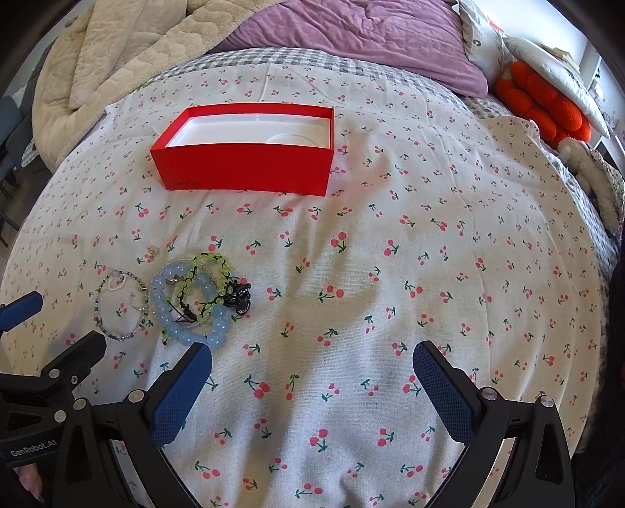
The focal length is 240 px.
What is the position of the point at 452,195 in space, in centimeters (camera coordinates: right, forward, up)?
(16.7, 24.3, 9.5)

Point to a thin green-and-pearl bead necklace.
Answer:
[118,309]

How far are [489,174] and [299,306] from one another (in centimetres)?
34.9

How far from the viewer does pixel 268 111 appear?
222mm

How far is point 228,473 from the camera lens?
0.113 metres

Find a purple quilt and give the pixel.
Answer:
(359, 35)

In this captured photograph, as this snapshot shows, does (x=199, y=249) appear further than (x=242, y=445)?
Yes

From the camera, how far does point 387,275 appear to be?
19.0 cm

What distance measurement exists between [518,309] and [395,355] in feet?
0.514

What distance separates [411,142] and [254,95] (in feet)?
0.853

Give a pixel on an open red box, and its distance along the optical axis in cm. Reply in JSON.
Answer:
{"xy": [250, 168], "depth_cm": 19.6}

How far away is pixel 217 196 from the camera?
0.212 m

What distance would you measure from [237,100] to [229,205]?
0.245 metres

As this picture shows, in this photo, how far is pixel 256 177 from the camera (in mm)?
207

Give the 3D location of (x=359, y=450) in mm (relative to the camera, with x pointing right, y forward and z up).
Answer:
(31, 129, -119)

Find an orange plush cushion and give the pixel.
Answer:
[547, 105]

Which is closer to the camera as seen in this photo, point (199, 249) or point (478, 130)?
point (199, 249)

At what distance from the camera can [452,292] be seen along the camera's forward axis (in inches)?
7.41

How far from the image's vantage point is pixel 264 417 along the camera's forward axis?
0.454ft

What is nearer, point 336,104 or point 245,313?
point 245,313

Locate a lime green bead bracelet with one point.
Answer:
(215, 272)

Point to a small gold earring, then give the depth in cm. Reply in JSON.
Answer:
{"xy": [152, 253], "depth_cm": 18.4}

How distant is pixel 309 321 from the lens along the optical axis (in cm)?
17.0
